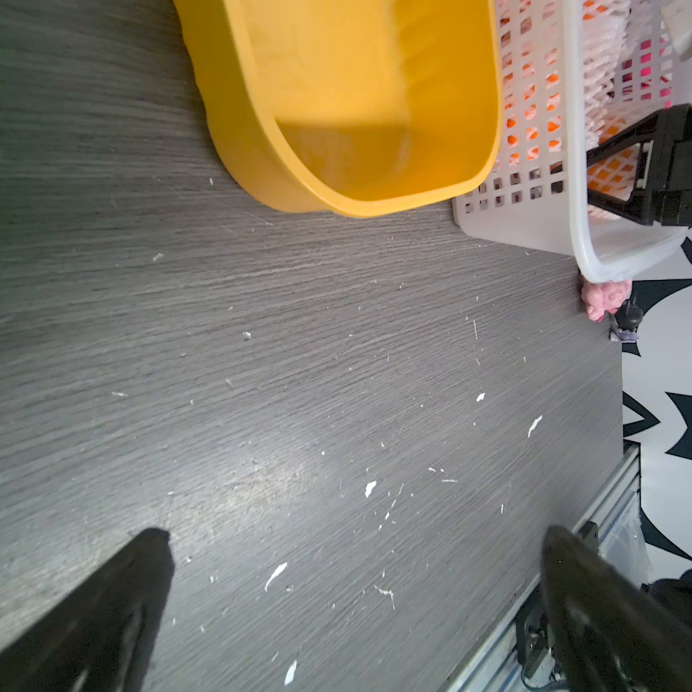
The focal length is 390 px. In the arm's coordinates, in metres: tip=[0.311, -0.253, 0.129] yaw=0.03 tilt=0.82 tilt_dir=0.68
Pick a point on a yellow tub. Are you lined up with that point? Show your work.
Yellow tub: pixel (353, 92)
Spot straight below the gripper: (190, 448)
Offset right in the image ≈ 0.091 m
Offset up in the image ≈ 0.180 m
Image right, in the arm's axes = (cos(yaw), sin(yaw)) = (cos(0.03), sin(0.03)) = (1.000, 0.030)
Image up, in the arm's axes = (-sin(yaw), cos(yaw)) = (-0.030, 1.000)
Move = offset right × image right + offset up × image up = 0.091 × (1.000, 0.030) + 0.180 × (-0.030, 1.000) = (0.086, 0.183) m
Target = tip + move = (0.311, -0.253) + (0.086, 0.183) = (0.397, -0.070) m
Length of the move = √(0.086² + 0.183²) = 0.202 m
Lined up (within 0.02 m)? 0.202 ≥ 0.02, so no
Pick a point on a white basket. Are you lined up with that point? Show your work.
White basket: pixel (529, 207)
Spot straight below the gripper: (190, 448)
Offset right in the image ≈ 0.177 m
Offset up in the image ≈ 0.119 m
Image right, in the arm's axes = (cos(yaw), sin(yaw)) = (cos(0.03), sin(0.03)) = (1.000, 0.030)
Image up, in the arm's axes = (-sin(yaw), cos(yaw)) = (-0.030, 1.000)
Move = offset right × image right + offset up × image up = 0.177 × (1.000, 0.030) + 0.119 × (-0.030, 1.000) = (0.173, 0.124) m
Target = tip + move = (0.311, -0.253) + (0.173, 0.124) = (0.484, -0.129) m
Length of the move = √(0.173² + 0.124²) = 0.213 m
Lined up (within 0.02 m)? 0.213 ≥ 0.02, so no
